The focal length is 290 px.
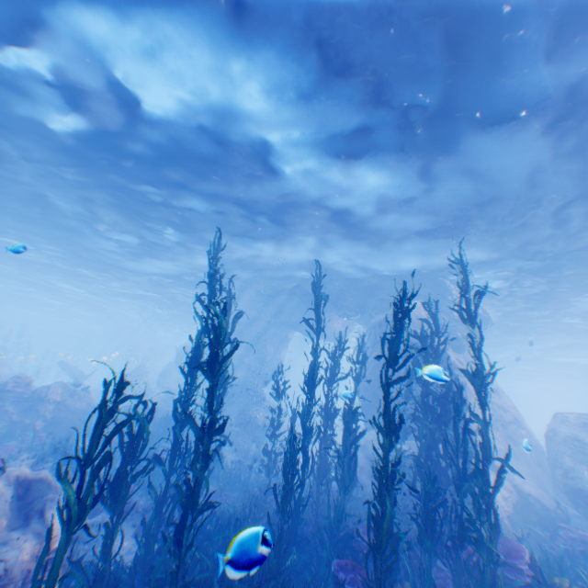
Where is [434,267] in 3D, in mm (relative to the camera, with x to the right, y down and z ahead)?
(8466, -1582, 17766)

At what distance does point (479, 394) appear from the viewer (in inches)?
256

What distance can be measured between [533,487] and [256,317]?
1974 cm

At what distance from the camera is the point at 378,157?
10.5m

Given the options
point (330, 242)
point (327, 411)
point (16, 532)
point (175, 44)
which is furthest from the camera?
point (330, 242)

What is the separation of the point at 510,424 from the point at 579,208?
1116cm

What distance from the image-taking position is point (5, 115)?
36.2ft

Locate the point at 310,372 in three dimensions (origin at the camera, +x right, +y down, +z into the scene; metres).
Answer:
(0.47, 2.30, 8.61)

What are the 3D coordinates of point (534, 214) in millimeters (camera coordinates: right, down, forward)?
(9953, -3292, 12180)

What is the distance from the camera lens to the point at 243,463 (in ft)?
55.9

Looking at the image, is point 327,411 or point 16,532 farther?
point 327,411

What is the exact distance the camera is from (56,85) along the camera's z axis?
9.56 meters

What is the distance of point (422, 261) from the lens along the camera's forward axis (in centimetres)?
1722

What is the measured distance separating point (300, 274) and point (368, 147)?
39.8 ft

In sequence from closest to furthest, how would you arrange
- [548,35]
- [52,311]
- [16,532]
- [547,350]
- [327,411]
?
[16,532] → [548,35] → [327,411] → [547,350] → [52,311]

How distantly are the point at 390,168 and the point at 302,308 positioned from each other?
604 inches

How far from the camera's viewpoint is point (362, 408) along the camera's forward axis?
17.1m

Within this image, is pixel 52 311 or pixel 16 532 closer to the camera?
pixel 16 532

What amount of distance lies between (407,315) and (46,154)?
53.2 feet

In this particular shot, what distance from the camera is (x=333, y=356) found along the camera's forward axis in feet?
35.2

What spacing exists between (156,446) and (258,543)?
13.8 metres

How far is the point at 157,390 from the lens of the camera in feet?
87.1
